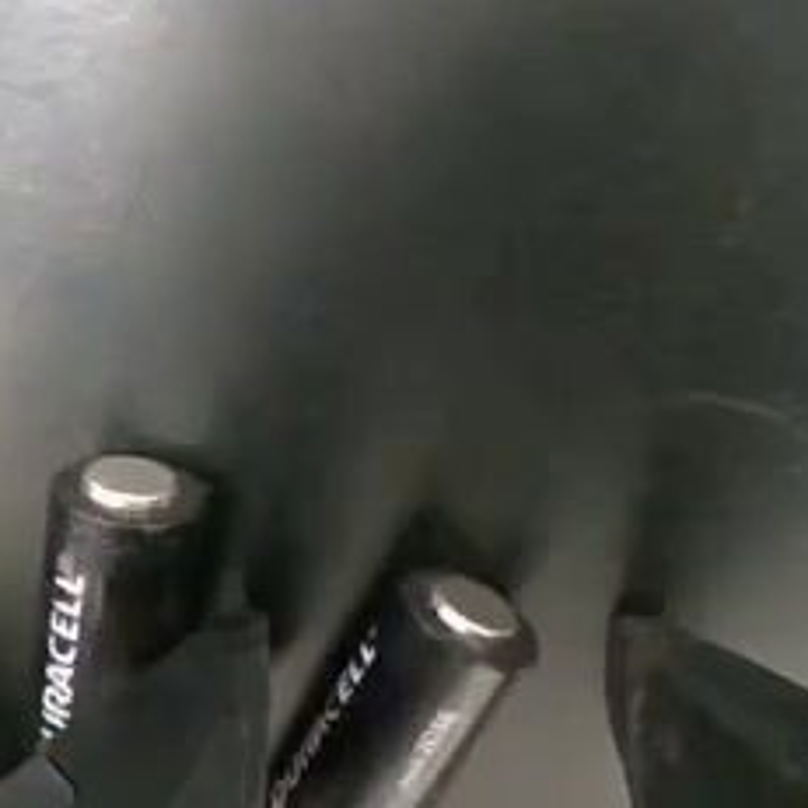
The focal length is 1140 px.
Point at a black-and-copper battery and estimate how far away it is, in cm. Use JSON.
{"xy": [127, 529], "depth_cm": 9.4}
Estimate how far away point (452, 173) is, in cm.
9.2
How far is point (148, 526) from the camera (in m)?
0.095
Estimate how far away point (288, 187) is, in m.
0.094
